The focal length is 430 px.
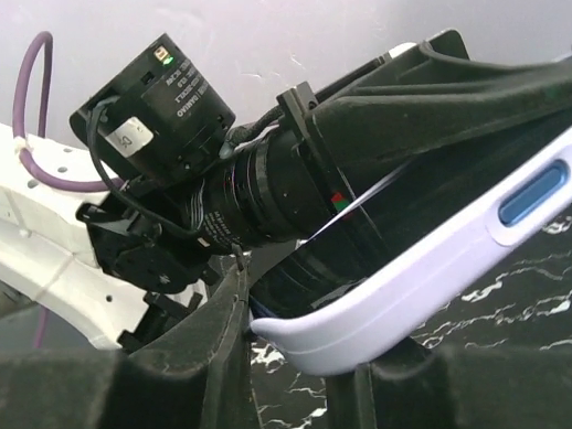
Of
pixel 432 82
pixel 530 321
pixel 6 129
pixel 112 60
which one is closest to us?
pixel 432 82

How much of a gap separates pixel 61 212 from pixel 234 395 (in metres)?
0.241

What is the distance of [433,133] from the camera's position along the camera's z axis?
0.119 m

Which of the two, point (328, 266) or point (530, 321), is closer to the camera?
point (328, 266)

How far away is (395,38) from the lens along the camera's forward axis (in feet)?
2.150

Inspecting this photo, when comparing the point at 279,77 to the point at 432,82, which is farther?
the point at 279,77

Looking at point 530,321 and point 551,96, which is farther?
point 530,321

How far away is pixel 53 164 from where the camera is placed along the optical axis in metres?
0.298

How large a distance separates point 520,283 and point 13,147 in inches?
20.93

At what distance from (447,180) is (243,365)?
7.5cm

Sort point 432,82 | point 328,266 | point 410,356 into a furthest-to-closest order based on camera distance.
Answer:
point 432,82, point 328,266, point 410,356

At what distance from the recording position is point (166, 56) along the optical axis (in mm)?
195

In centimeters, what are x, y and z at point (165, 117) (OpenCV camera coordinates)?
(-5.3, -4.3, 19.3)

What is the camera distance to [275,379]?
0.505 metres

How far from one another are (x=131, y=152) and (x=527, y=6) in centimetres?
73.0

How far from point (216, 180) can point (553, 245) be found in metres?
0.496

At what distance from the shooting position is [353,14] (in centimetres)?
61.9

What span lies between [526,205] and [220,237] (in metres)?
0.160

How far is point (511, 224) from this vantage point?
0.290 ft

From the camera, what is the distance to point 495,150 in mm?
113

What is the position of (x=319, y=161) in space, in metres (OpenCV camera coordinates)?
(0.011, -0.018, 0.145)

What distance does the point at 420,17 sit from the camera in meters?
0.645

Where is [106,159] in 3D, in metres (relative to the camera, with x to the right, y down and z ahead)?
(-0.090, -0.028, 0.220)
